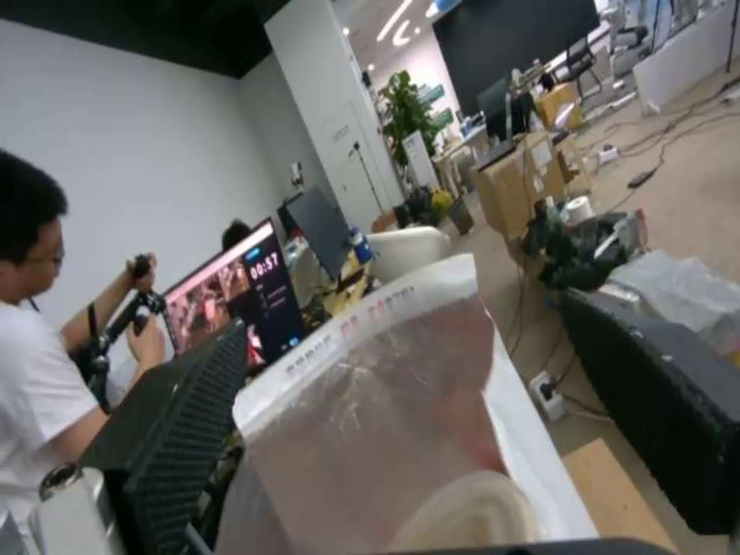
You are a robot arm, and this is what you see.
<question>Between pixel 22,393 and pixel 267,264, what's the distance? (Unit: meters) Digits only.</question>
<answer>0.71</answer>
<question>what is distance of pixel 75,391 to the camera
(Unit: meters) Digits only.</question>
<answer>0.80</answer>
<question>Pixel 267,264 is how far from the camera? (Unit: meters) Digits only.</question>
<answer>1.33</answer>
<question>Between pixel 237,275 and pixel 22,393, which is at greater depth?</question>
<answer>pixel 237,275</answer>
